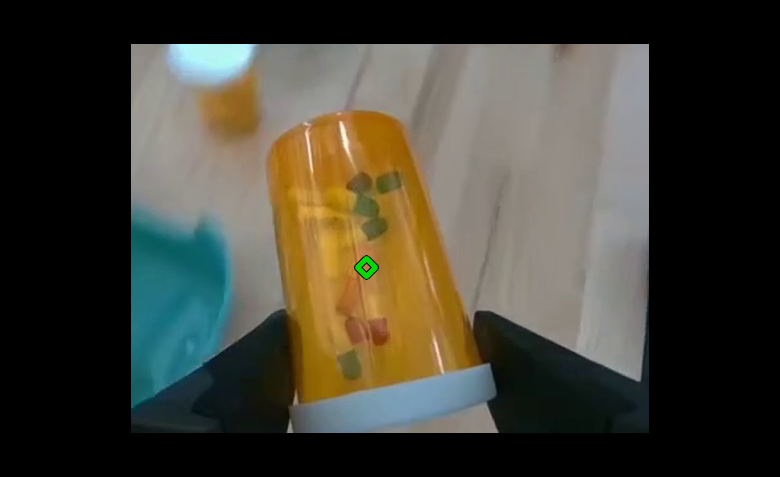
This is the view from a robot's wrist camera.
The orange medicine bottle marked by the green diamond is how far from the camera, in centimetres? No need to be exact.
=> Looking through the camera, the orange medicine bottle marked by the green diamond is about 9 cm away.
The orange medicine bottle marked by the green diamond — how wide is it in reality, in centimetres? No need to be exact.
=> Side to side, the width of the orange medicine bottle marked by the green diamond is about 4 cm.
